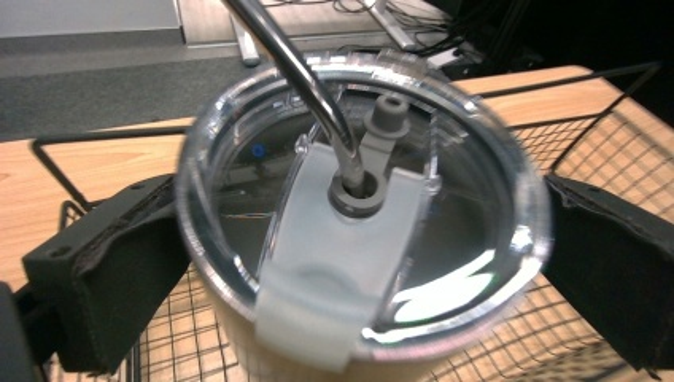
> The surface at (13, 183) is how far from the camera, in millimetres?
~264 millimetres
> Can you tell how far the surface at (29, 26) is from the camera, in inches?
~50.8 inches
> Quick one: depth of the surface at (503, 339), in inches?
~9.4 inches
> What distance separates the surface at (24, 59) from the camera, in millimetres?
~1311 millimetres
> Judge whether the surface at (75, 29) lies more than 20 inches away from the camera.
yep
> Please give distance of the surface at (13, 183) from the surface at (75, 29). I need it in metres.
~1.492 metres
